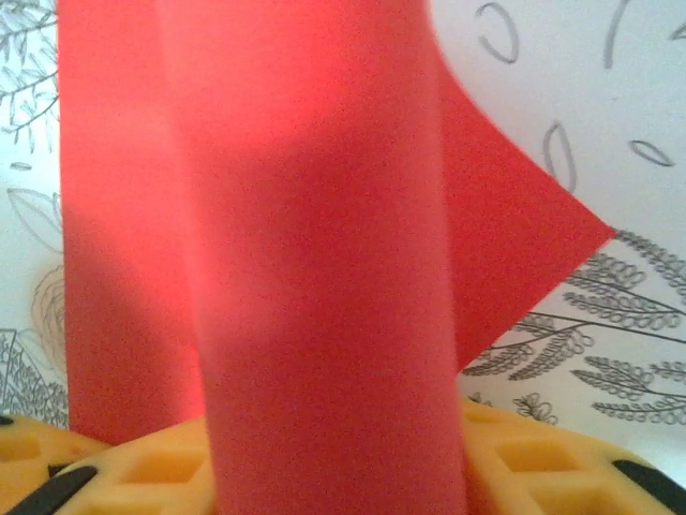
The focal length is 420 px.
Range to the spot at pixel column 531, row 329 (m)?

About 0.082 m

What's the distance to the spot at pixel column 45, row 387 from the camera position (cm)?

About 13.4 cm

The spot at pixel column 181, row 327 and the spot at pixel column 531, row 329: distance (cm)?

About 8.4 cm

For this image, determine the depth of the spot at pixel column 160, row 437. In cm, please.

About 7.2 cm

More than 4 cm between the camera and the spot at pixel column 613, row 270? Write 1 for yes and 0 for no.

1

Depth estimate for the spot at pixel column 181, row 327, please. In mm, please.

About 109 mm

